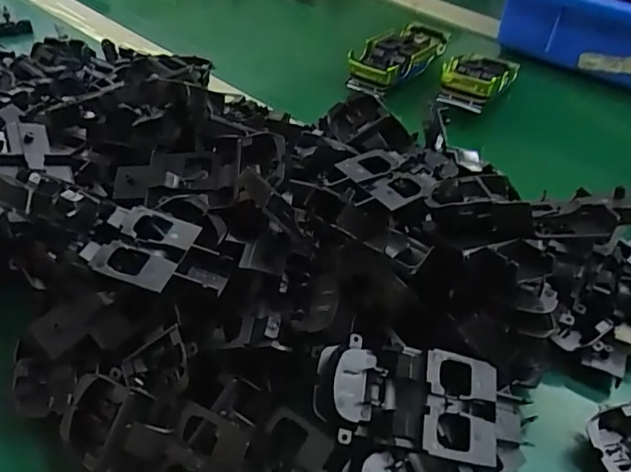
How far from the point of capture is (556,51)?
1.804 ft

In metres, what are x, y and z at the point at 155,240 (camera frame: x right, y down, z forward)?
(-0.079, 0.002, 0.263)

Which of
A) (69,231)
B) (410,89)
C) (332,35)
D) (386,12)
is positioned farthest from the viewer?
(332,35)

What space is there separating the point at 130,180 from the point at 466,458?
223 millimetres

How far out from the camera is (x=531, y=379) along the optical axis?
0.892 feet

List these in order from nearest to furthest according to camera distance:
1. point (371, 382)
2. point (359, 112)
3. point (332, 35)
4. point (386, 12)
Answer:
1. point (371, 382)
2. point (359, 112)
3. point (386, 12)
4. point (332, 35)

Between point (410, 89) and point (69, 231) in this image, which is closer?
point (69, 231)

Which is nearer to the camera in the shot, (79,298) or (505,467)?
(505,467)

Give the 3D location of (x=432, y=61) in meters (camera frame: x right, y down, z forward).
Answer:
(0.116, -0.173, 0.531)

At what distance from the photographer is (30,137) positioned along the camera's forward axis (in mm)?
304

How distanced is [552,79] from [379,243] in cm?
39.3

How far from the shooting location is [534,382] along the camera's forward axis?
0.27m

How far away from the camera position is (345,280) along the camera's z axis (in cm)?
24.0

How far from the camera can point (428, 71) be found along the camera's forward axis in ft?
1.75

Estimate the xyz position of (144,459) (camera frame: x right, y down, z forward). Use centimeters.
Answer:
(-7.5, 9.8, 23.5)

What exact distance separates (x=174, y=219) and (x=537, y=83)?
0.41m

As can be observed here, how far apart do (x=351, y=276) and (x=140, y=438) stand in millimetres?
116

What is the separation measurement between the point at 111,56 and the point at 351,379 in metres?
0.43

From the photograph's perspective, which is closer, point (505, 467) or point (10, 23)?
point (505, 467)

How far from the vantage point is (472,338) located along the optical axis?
0.815ft

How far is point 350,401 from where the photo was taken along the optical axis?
0.715 feet

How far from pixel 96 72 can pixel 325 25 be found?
0.39m

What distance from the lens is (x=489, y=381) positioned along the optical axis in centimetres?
24.0
